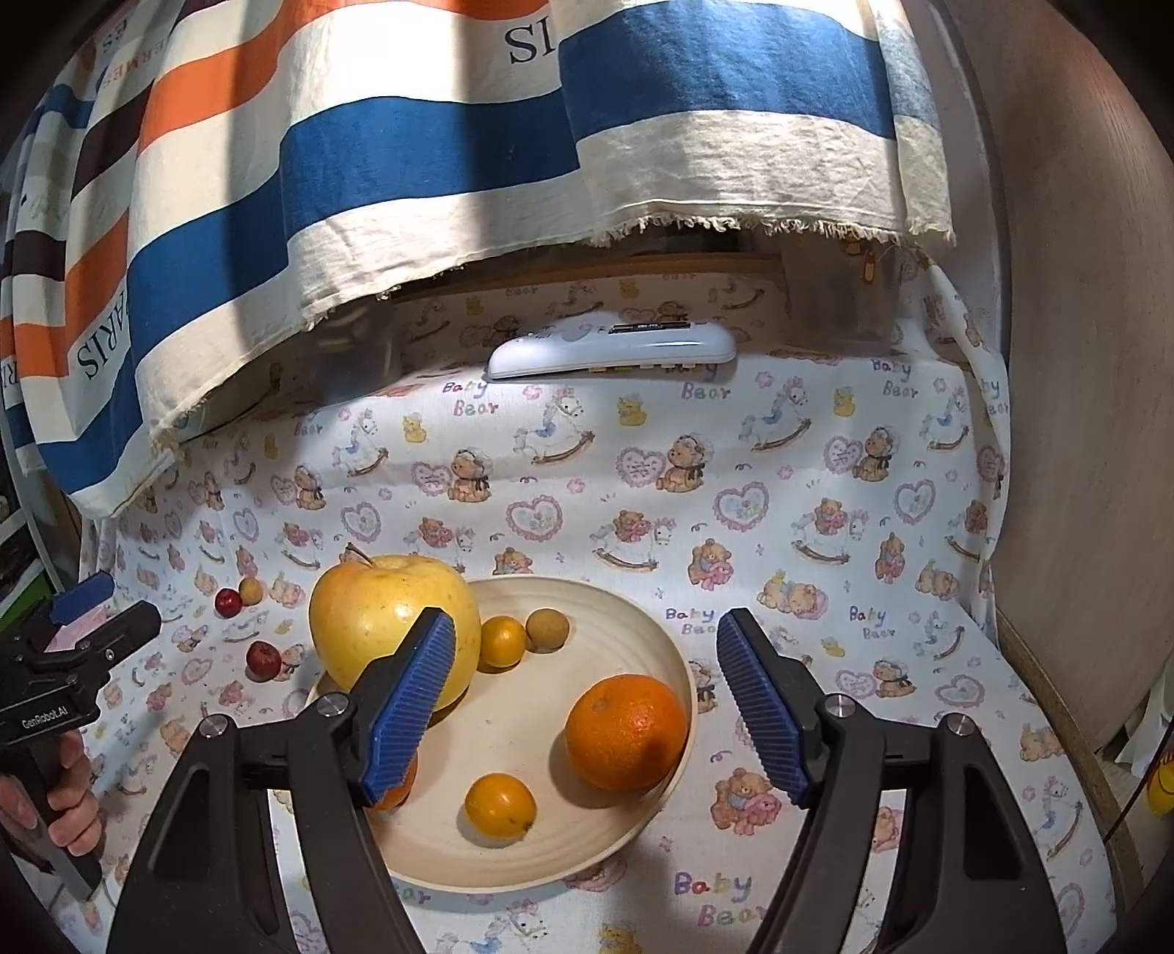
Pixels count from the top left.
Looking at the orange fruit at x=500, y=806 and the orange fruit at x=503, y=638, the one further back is the orange fruit at x=503, y=638.
